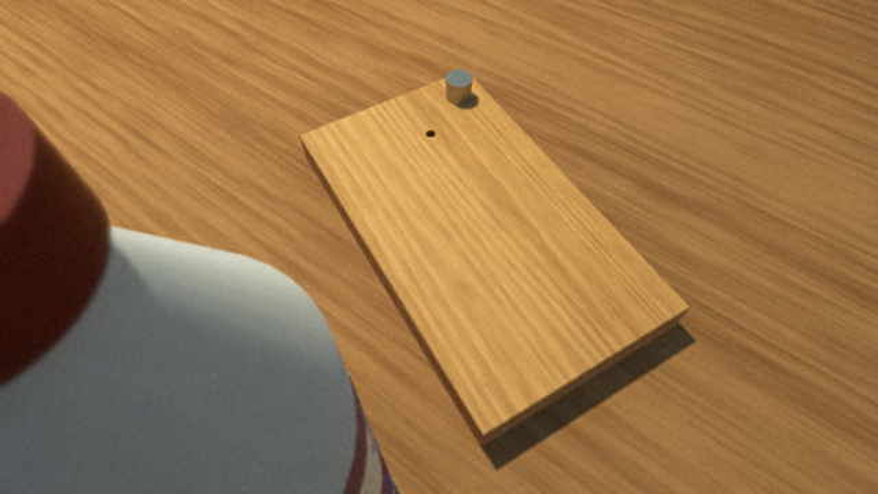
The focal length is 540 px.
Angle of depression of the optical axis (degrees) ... 57 degrees
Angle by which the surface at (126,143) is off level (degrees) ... 0 degrees
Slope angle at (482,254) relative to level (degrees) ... 0 degrees
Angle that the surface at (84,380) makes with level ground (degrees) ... 63 degrees
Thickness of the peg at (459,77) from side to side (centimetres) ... 1.4cm
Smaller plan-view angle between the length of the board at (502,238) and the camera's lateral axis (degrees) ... 60 degrees
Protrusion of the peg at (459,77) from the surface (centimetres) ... 1.3cm
